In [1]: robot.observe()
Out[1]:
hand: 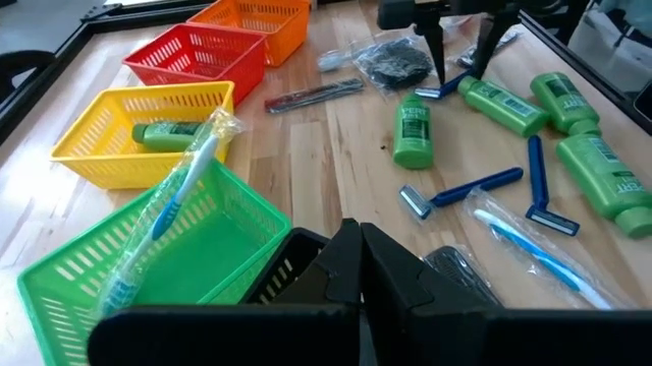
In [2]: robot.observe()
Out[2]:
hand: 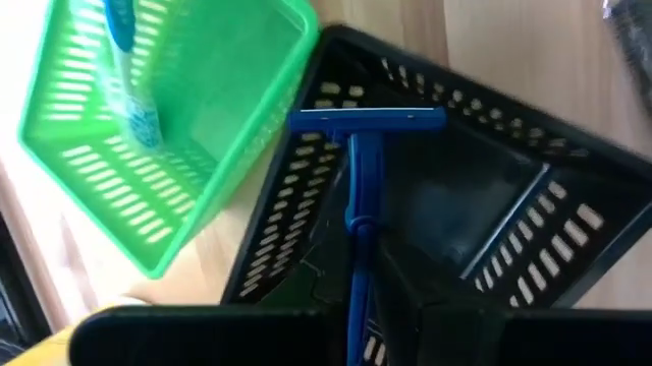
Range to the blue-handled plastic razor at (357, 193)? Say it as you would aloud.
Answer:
four inches
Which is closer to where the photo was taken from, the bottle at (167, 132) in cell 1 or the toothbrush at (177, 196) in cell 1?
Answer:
the toothbrush
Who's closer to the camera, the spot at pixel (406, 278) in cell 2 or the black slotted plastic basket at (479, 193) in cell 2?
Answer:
the spot at pixel (406, 278) in cell 2
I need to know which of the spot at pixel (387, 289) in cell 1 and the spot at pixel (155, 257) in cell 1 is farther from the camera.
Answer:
the spot at pixel (155, 257) in cell 1
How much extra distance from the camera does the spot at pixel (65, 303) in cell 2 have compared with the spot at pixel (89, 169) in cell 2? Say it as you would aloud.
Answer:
five inches
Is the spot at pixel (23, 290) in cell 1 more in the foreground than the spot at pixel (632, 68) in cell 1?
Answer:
yes
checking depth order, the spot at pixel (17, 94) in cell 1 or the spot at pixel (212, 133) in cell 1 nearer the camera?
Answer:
the spot at pixel (212, 133) in cell 1
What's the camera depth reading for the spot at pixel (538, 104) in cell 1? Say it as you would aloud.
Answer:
fifteen inches
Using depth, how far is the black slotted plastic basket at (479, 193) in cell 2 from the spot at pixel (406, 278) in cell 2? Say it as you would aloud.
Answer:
four inches
